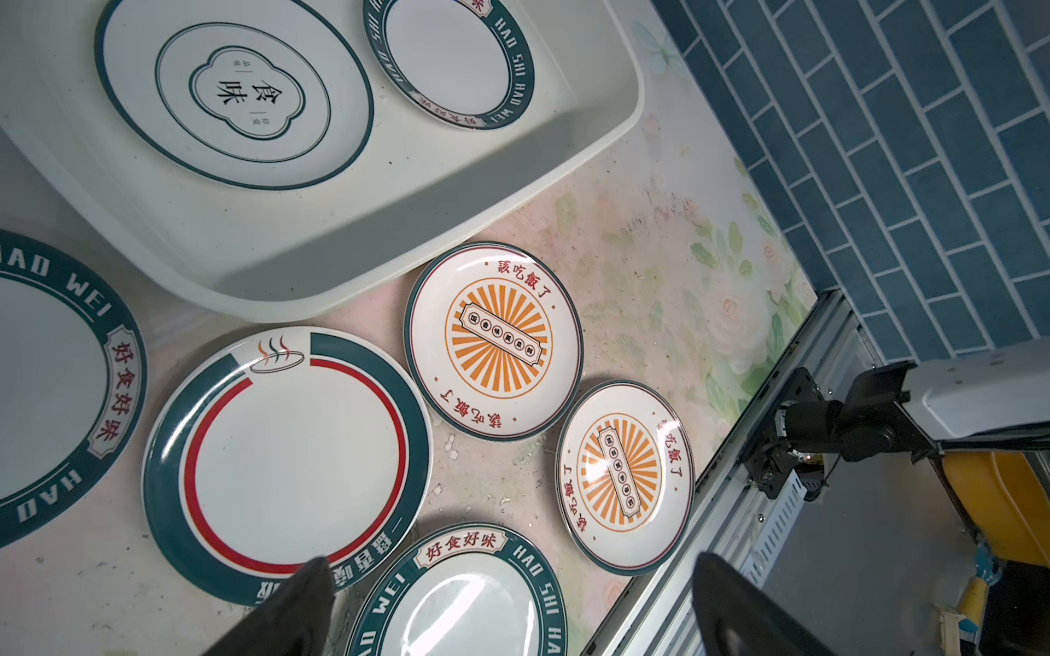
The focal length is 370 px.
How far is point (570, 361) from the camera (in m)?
0.39
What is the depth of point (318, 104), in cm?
32.2
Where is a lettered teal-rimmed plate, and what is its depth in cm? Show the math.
Pixel: (468, 595)
Endpoints: (373, 589), (559, 589)
Size in pixels = 559 - 373 = 186 px
True size ~ 15.7 cm
Distance = focal length * true size / size in pixels = 370 * 15.7 / 186 = 31.2 cm
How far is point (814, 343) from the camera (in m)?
0.58
